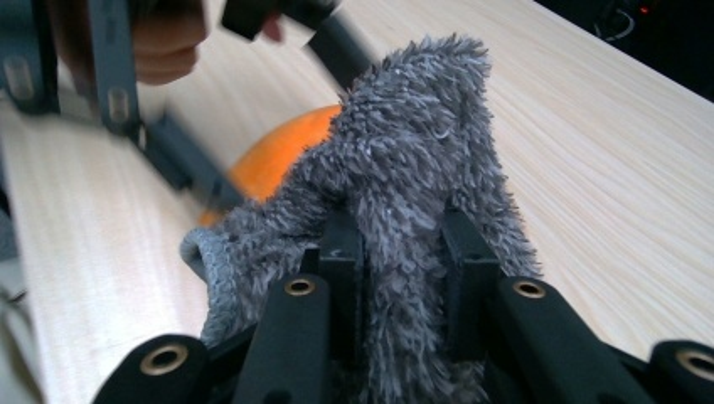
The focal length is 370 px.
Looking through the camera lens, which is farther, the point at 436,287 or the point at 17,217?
the point at 17,217

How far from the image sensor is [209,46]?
1.077 ft

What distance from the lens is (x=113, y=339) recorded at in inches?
6.62

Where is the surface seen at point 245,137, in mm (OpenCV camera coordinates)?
(-80, -46, 263)

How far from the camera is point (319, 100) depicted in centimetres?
30.2

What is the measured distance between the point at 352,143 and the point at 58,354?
172 millimetres

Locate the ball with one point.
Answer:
(278,165)

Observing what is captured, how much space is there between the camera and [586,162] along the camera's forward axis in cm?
30.0

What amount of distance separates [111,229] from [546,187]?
0.948ft

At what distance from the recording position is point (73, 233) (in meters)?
0.198

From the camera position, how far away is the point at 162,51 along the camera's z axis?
15.7 cm

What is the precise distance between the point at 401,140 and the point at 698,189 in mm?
347

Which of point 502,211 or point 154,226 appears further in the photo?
point 154,226

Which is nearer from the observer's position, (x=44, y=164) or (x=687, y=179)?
(x=44, y=164)

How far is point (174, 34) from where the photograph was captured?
0.154 m

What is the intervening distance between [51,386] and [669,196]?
410 millimetres

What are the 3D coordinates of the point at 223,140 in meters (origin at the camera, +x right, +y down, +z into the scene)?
(-0.094, -0.043, 0.257)

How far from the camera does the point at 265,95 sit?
0.971 feet
